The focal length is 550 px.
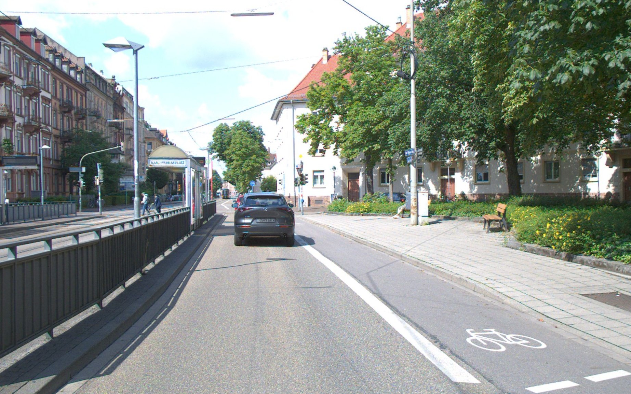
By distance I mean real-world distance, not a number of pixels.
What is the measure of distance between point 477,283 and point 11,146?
51.4 m

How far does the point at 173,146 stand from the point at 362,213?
14921 mm

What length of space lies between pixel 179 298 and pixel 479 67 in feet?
45.6

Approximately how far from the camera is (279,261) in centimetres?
1256

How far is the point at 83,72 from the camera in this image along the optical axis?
77598 millimetres

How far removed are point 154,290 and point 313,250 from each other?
23.7ft

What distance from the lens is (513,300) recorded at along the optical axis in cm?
790

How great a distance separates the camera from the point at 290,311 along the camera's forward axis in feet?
24.0

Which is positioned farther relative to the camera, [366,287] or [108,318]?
[366,287]

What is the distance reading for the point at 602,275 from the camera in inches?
361

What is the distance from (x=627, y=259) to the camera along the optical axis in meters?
9.47

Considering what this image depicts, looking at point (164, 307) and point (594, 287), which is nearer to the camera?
point (164, 307)

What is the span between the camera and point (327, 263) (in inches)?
476

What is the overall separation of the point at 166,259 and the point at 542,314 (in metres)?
7.85

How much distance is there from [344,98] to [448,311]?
40.4 m

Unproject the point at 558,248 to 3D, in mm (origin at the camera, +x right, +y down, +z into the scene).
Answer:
(5045, 1014, 11429)

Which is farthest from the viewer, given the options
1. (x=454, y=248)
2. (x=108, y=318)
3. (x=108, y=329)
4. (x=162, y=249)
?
(x=454, y=248)

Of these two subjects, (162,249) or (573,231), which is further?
(162,249)

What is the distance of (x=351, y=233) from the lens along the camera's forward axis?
20019mm

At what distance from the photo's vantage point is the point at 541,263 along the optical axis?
10612 millimetres

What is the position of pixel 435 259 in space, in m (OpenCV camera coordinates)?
(2.64, 1.30, 12.08)

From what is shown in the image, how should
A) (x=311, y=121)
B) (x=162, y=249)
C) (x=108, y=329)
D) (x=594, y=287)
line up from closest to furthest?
1. (x=108, y=329)
2. (x=594, y=287)
3. (x=162, y=249)
4. (x=311, y=121)

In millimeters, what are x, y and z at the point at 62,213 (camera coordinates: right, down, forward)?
(-16346, 1027, 35740)
